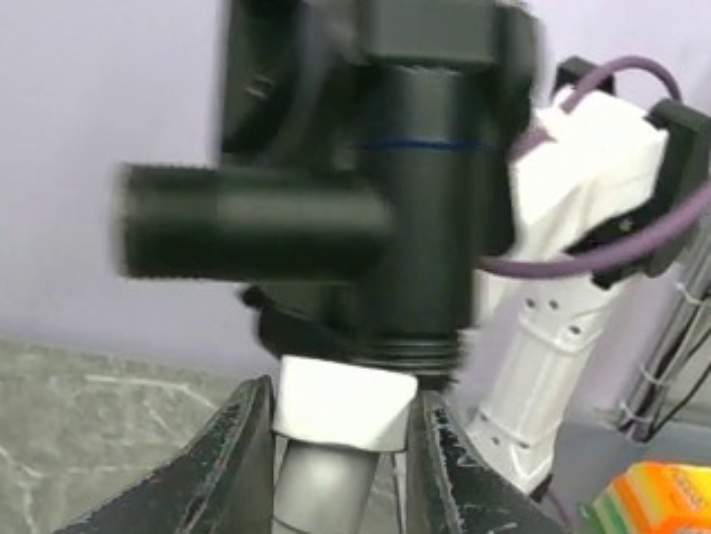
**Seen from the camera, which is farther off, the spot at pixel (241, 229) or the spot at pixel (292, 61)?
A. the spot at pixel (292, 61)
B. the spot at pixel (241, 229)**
A.

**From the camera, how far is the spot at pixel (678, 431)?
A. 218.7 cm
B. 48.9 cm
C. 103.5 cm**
C.

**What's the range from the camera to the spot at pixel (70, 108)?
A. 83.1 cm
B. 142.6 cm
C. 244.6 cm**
A.

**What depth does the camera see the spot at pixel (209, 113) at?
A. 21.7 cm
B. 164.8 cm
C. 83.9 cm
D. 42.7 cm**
C.

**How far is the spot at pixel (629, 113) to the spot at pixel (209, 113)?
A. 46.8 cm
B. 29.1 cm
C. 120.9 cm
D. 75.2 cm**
A.

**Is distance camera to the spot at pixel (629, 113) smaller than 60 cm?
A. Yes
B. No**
A.

